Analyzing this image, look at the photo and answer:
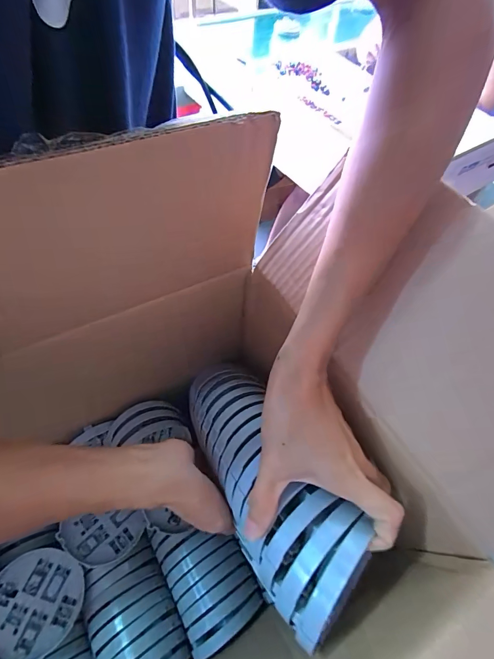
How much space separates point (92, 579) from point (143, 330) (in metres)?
0.329

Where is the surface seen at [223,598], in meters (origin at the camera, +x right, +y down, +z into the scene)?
(-0.030, 0.342, 0.398)

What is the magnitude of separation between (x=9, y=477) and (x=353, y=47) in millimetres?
1625

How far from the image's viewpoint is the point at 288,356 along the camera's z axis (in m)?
0.227

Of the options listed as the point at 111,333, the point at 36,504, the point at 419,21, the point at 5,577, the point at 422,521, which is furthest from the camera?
the point at 5,577

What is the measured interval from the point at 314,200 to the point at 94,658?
1.913 ft

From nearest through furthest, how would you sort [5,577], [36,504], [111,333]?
[36,504] → [111,333] → [5,577]

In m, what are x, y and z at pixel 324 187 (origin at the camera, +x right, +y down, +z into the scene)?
(0.066, -0.121, 0.274)

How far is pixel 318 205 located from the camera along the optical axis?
0.914 ft

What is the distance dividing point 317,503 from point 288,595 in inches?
2.55

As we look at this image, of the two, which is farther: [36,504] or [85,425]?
[85,425]

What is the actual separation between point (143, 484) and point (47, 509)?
0.224ft

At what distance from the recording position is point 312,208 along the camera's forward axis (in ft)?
0.926

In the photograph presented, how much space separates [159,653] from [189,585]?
7.2cm

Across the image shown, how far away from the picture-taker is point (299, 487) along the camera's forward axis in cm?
24.3

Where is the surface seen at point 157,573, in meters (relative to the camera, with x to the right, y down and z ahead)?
(-0.123, 0.333, 0.424)

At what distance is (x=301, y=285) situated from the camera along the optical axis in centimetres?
28.3

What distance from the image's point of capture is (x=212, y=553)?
0.425 metres

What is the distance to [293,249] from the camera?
0.292 metres

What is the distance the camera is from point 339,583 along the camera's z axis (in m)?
0.217

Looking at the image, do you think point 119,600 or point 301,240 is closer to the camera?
point 301,240

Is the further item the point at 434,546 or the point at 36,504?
the point at 434,546

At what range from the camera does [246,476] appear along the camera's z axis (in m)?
0.271
